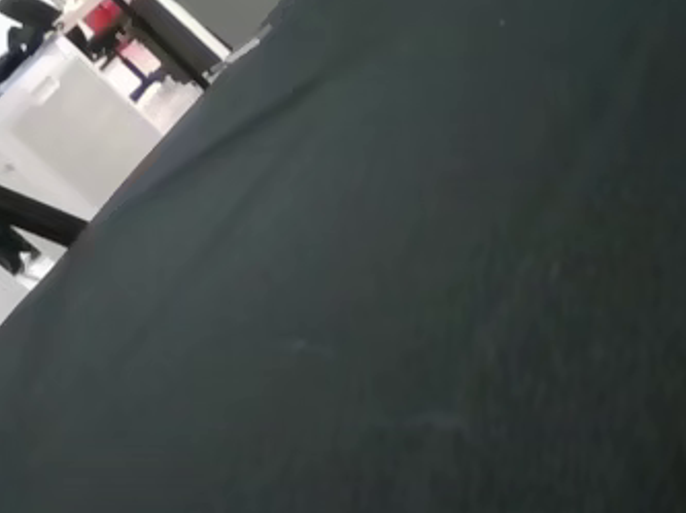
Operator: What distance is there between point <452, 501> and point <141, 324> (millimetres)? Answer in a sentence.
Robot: The 3D distance between point <452, 501> and point <141, 324> comes to 277 mm.
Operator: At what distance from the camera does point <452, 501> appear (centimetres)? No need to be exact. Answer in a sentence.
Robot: The distance from the camera to point <452, 501> is 22 cm.
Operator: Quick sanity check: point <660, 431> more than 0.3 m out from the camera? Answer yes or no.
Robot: No
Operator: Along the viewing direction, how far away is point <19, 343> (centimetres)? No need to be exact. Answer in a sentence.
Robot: Point <19, 343> sits 63 cm from the camera.
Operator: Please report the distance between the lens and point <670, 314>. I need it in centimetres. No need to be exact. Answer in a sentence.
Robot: Along the camera's viewing axis, point <670, 314> is 21 cm out.
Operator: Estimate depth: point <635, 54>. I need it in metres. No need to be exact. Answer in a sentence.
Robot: From the viewpoint of this photo, point <635, 54> is 0.31 m away.
